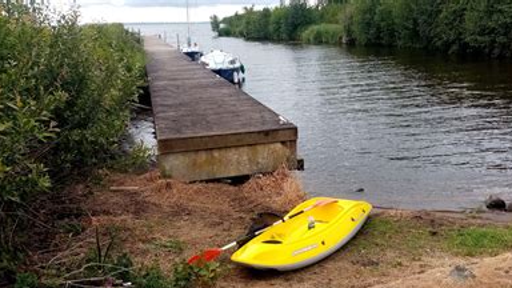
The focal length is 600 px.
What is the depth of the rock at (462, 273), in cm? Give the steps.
Endpoints: (449, 274), (476, 276)
Real span: about 31.5 cm
Apparent span = sqrt((476 - 449)^2 + (276 - 274)^2) = 27 px
Depth = focal length * real span / apparent span = 600 * 31.5 / 27 = 700.0 cm
